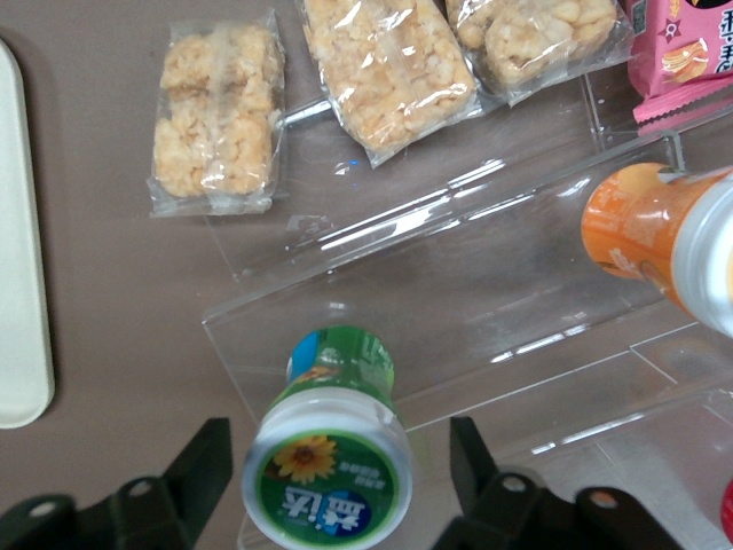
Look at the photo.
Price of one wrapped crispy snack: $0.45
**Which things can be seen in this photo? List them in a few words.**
wrapped crispy snacks, pink snack packet, green bottle, orange bottle, clear plastic rack, white tray, black gripper

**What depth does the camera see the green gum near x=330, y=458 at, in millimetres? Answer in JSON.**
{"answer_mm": 135}

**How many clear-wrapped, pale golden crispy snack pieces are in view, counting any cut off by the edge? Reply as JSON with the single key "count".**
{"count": 3}

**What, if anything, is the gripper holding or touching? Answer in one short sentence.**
The gripper's jaws are open and it isn't holding anything.

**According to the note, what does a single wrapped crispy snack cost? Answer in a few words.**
$0.45

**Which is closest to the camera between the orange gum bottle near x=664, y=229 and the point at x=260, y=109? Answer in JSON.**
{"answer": "orange gum bottle near x=664, y=229"}

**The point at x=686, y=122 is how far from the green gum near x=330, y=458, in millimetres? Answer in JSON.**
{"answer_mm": 208}

